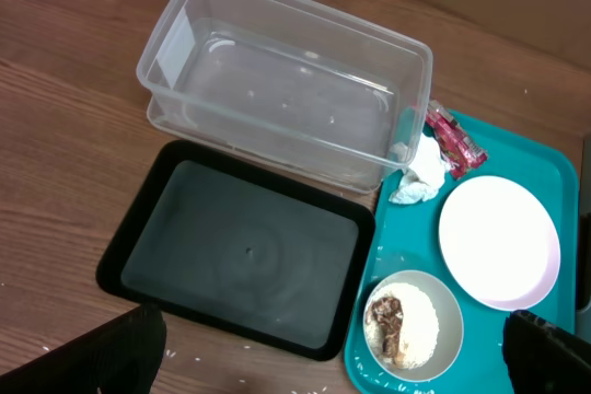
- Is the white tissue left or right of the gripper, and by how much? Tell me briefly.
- It's 124 mm right.
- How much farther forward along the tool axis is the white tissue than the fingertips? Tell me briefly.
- Roughly 377 mm ahead of the tips.
